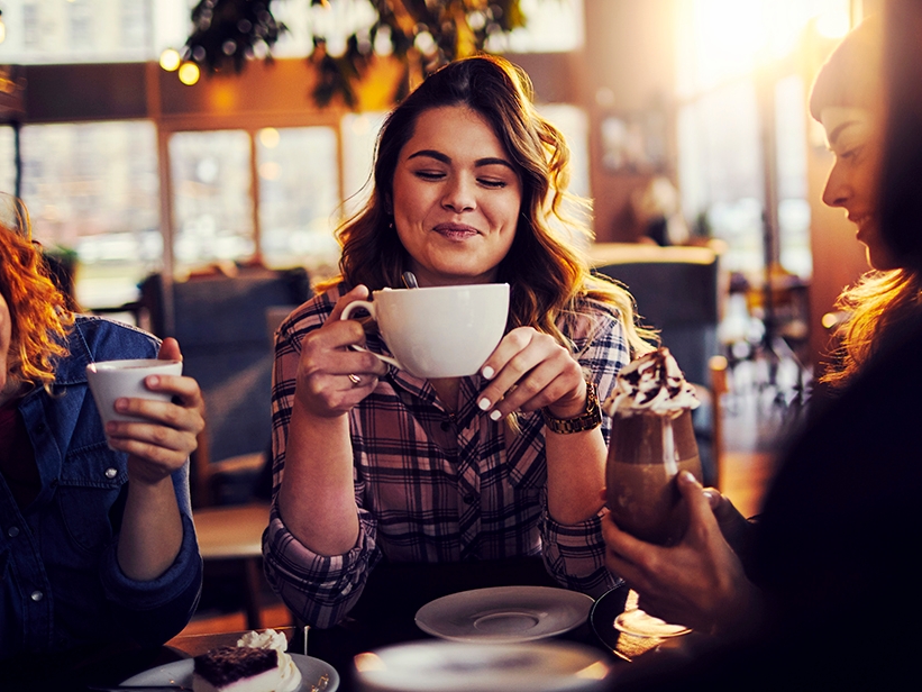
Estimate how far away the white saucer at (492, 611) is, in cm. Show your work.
Edge pixels: (415, 614), (589, 614)
True span ≈ 16.8 cm
Span in pixels = 589 − 415 = 174 px
Focal length ≈ 920 px
Distance = focal length × true span / span in pixels = 920 × 16.8 / 174 = 88.8 cm
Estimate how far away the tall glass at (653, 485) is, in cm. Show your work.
Edge pixels: (652, 412), (652, 543)
True span ≈ 10.5 cm
Span in pixels = 543 − 412 = 131 px
Distance = focal length × true span / span in pixels = 920 × 10.5 / 131 = 73.7 cm
